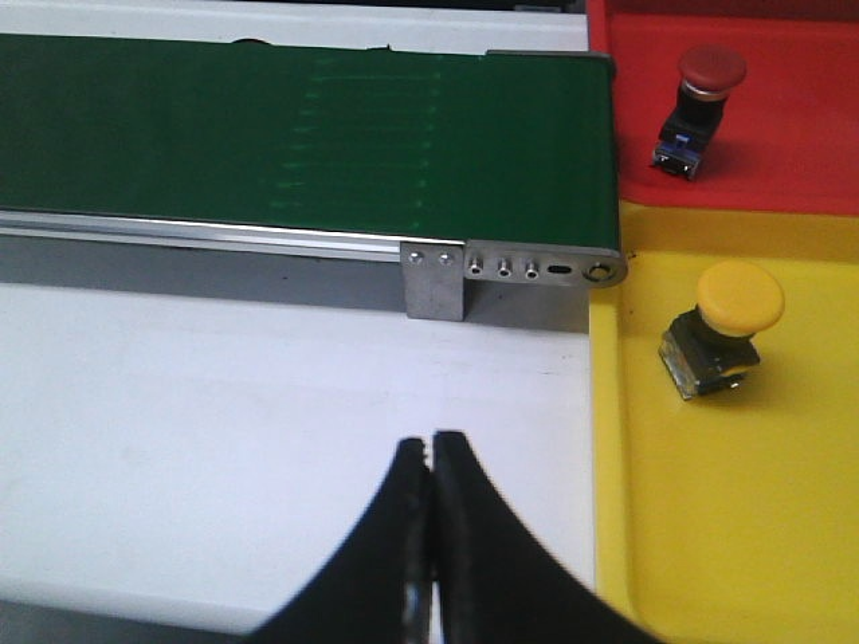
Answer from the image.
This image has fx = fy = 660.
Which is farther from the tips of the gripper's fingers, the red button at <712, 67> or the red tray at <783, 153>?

the red tray

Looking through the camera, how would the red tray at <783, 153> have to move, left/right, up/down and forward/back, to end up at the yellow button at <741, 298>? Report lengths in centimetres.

10.0 centimetres to the left, 9.9 centimetres down and 15.3 centimetres back

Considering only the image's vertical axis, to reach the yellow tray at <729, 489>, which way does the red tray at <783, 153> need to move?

down

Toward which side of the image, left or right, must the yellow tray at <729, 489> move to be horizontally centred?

left

